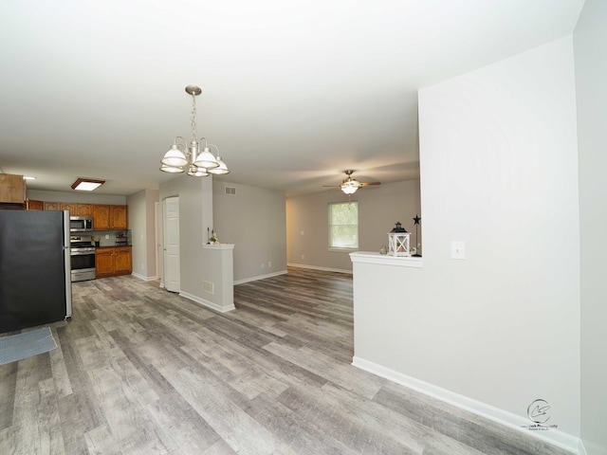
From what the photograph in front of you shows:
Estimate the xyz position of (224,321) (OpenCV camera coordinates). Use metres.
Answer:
(-1.21, 1.44, 3.57)

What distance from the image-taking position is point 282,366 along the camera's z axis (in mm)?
2389

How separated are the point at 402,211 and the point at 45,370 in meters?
6.77

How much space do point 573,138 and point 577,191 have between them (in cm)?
33

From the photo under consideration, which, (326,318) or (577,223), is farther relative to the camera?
(326,318)

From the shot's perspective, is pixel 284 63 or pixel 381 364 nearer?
pixel 284 63

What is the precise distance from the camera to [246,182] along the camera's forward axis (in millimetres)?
5945

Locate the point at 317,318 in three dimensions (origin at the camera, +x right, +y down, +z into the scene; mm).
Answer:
(212, 1414, 3625)

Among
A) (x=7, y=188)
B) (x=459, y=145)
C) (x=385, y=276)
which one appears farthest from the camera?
(x=7, y=188)

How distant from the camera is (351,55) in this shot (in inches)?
62.1

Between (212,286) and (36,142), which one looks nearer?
(36,142)

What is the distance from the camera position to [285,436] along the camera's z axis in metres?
1.58

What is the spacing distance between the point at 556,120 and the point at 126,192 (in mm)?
8754

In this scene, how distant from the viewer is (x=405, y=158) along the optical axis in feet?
13.4

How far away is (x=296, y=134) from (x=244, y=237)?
401cm

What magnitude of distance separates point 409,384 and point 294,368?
106cm

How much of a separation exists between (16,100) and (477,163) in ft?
12.5

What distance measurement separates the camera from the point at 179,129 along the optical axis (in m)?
2.64

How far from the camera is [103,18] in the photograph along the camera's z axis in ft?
4.11

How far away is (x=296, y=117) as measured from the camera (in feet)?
7.97

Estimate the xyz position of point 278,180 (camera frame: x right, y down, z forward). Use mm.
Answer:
(-610, -1140, 5695)

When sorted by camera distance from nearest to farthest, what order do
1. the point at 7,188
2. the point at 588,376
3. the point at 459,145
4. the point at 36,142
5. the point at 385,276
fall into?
1. the point at 588,376
2. the point at 459,145
3. the point at 385,276
4. the point at 36,142
5. the point at 7,188

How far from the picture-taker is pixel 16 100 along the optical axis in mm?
1989
